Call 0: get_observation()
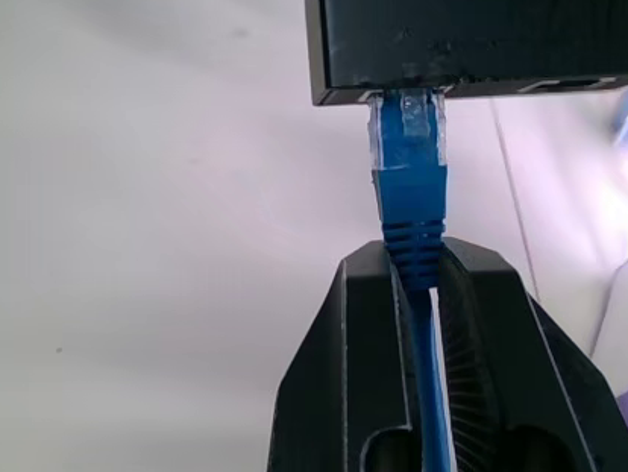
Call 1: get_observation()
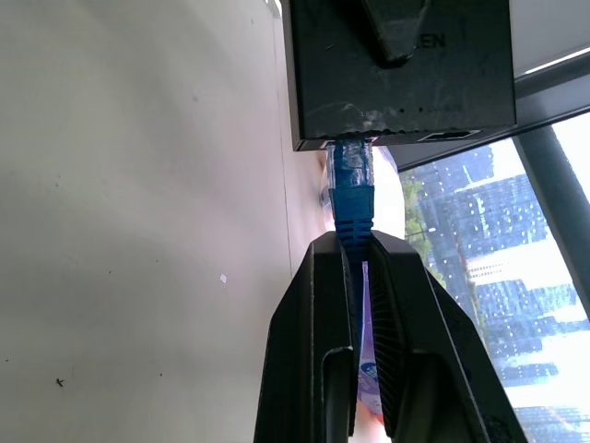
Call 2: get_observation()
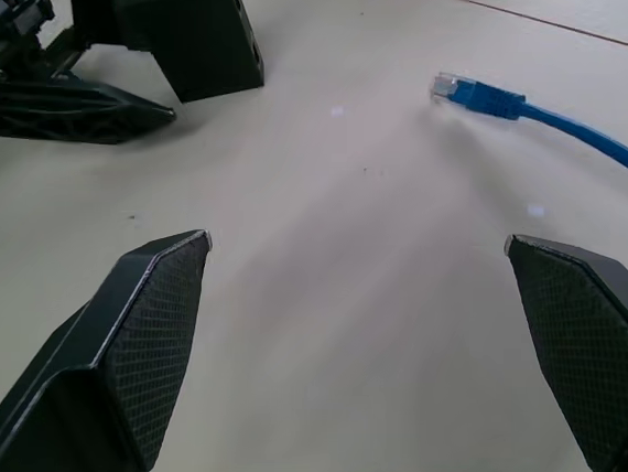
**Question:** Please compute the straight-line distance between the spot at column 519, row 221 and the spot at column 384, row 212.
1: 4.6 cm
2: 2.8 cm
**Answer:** 1

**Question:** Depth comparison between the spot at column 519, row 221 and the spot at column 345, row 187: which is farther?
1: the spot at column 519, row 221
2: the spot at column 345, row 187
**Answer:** 2

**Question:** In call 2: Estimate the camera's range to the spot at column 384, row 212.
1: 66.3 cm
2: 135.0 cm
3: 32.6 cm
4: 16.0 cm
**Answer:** 4

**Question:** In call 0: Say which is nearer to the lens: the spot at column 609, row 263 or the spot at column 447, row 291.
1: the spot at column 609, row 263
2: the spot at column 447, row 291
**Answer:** 2

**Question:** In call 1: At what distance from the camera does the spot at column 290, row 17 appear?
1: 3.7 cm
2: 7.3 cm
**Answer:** 2

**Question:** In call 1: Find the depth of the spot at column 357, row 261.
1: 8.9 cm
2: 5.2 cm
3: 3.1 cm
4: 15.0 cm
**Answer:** 1

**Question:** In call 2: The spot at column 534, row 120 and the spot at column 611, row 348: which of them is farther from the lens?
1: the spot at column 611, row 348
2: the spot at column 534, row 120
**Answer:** 2

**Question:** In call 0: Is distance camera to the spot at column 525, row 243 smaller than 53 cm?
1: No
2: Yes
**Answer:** 2

